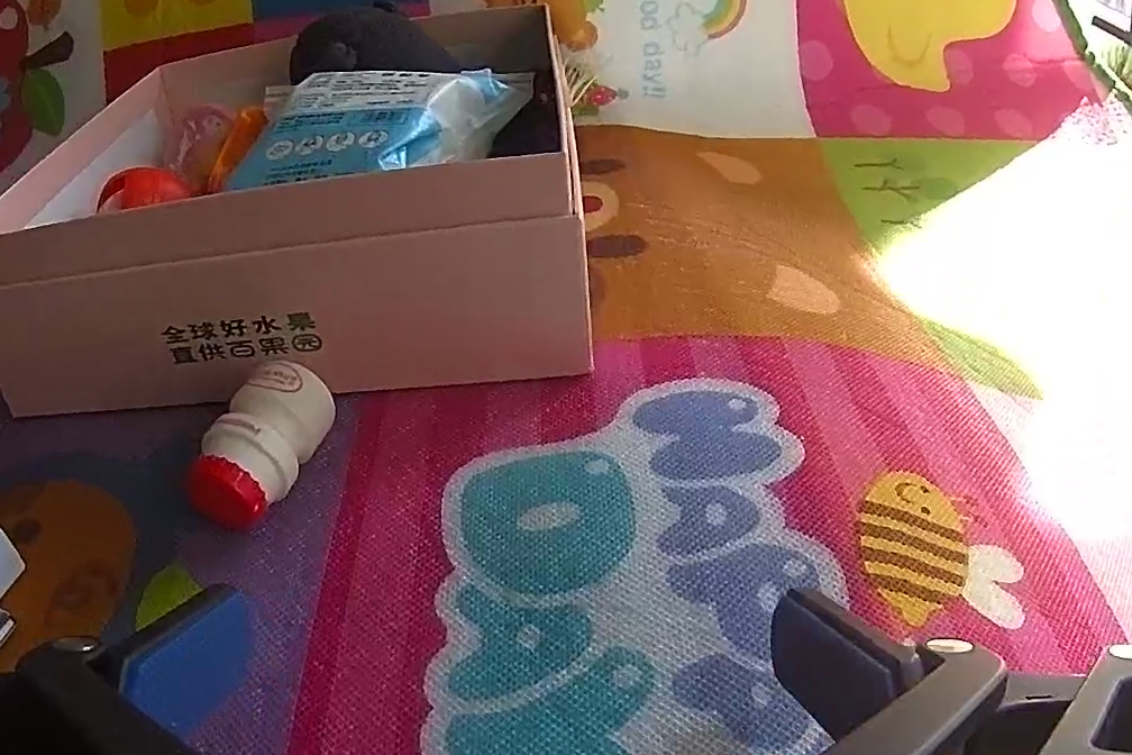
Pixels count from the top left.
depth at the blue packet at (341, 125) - 24.2cm
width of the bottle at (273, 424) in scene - 2.4cm
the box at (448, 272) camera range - 22.0cm
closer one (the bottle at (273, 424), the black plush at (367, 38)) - The bottle
